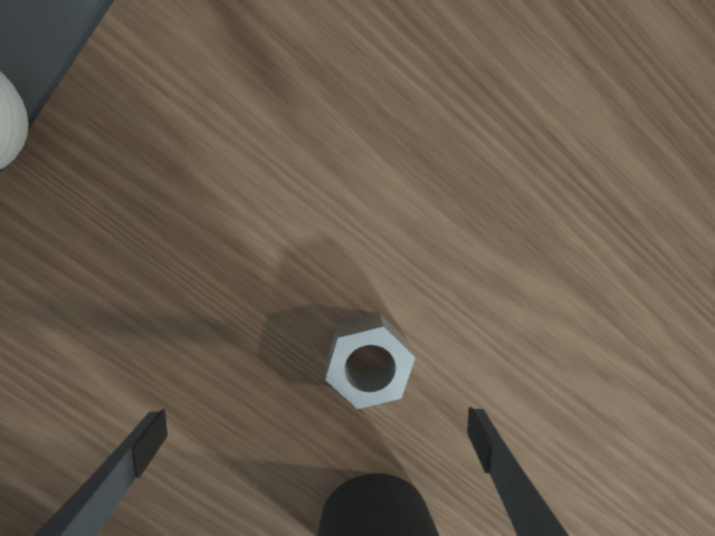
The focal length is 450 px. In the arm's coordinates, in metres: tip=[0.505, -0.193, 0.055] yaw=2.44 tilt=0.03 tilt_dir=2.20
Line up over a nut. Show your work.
Nut: at (379, 380)
Spot straight below the gripper: (322, 358)
Error right in the picture ≈ 0.024 m
Error up in the picture ≈ -0.006 m
Picture right, in the arm's axes = (cos(yaw), sin(yaw)) = (cos(2.44), sin(2.44)) = (-0.764, 0.645)
Picture up, in the arm's axes = (-sin(yaw), cos(yaw)) = (-0.645, -0.764)
Move = error right × picture right + error up × picture up = 0.024 × (-0.764, 0.645) + (-0.006) × (-0.645, -0.764) = (-0.014, 0.020) m
Target = tip + move = (0.505, -0.193) + (-0.014, 0.020) = (0.491, -0.173) m
Length of the move = √((-0.014)² + 0.020²) = 0.024 m
Lined up to begin with (within 0.02 m)? 0.024 ≥ 0.02, so no
